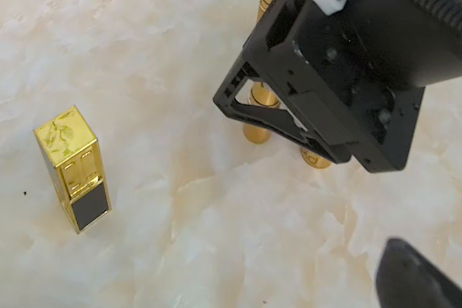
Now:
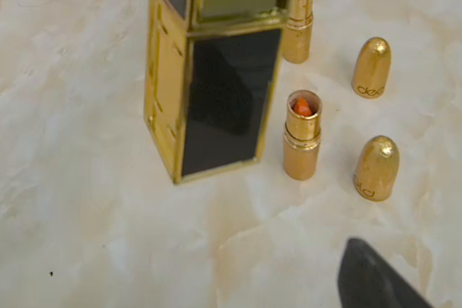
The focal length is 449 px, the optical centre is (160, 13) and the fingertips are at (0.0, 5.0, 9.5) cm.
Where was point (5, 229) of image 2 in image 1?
out of view
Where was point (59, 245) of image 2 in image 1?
[34, 170]
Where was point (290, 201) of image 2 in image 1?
[245, 159]
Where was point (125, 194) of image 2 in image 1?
[99, 135]
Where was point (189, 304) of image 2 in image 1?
[147, 231]
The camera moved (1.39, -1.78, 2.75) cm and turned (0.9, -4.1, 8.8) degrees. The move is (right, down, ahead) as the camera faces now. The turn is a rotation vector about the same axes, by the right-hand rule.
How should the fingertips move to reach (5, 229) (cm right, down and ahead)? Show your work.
In image 1: out of view, so can't triangulate
Estimated depth ~ 26.6 cm
Right of the camera ~ -9.2 cm
Down from the camera ~ 12.0 cm
From the fingertips = (right, down, depth) - fingertips = (-9.2, 12.0, 26.6) - (0.0, 5.0, 9.5) = (-9.2, 7.0, 17.1) cm
Would closing now pinch that exact spot? no
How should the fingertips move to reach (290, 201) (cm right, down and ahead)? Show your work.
In image 1: (245, 159)
Lens distortion: small
With the camera's turn undone = (245, 159) rotated by (-0.9, 4.1, -8.8) degrees = (302, 152)
Parallax in y = 152 - 201 = -49 px
Pixels from centre = 152 - 13 = 139 px
Depth = (focal length * move down - pixels from centre * move ahead) / parallax = (449 * (-1.78) - 139 * 2.75) / (-49) = (-799.22 - 382.25) / (-49) = -1181.47 / (-49) = 24.1 cm
Right of the camera ~ 7.0 cm
Down from the camera ~ 9.5 cm
From the fingertips = (right, down, depth) - fingertips = (7.0, 9.5, 24.1) - (0.0, 5.0, 9.5) = (7.0, 4.5, 14.6) cm
Would closing now pinch that exact spot? no
